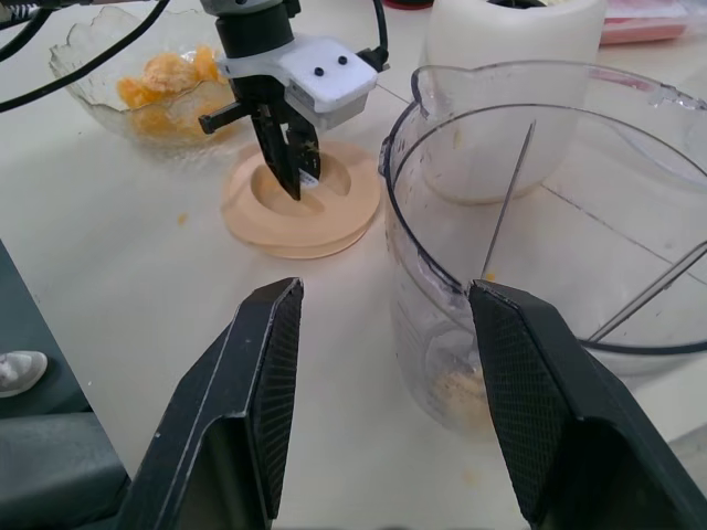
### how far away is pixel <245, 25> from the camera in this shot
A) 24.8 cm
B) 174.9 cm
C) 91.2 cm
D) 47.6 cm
A)

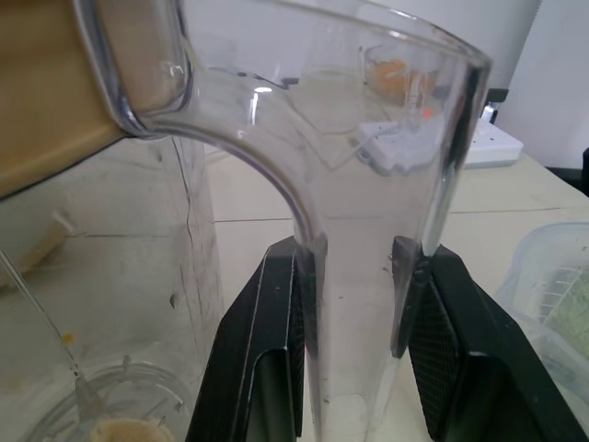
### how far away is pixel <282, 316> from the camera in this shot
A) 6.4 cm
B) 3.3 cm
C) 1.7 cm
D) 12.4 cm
A)

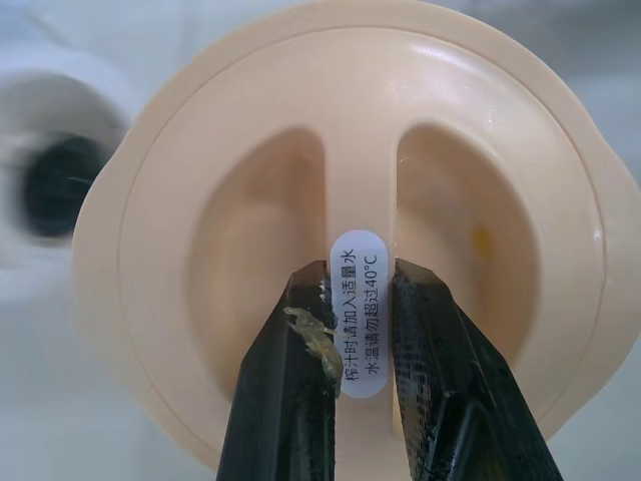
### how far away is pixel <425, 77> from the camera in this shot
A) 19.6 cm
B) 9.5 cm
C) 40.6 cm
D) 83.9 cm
B)

